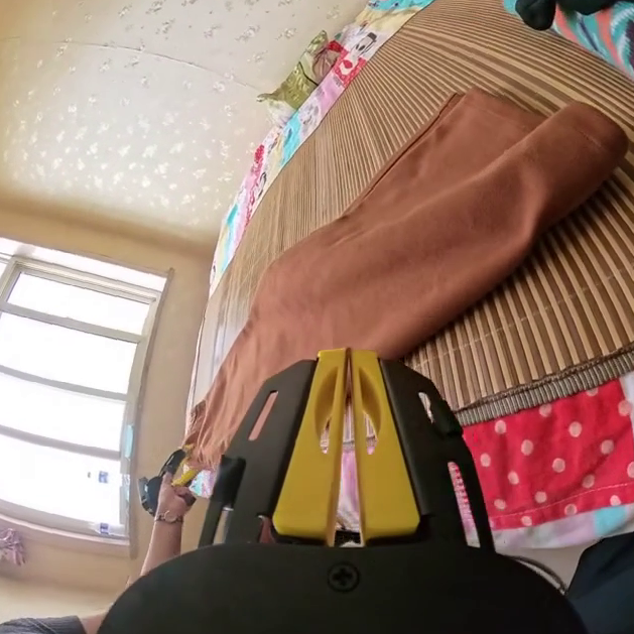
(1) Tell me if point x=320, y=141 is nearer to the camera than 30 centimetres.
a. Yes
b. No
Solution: b. No
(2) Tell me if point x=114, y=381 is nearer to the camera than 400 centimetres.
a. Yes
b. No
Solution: a. Yes
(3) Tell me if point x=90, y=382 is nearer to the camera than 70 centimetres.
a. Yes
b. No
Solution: b. No
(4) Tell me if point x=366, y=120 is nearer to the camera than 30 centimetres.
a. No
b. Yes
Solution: a. No
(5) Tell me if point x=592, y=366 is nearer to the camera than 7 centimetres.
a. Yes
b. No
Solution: b. No
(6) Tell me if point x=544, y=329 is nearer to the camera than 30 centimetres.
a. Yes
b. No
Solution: a. Yes
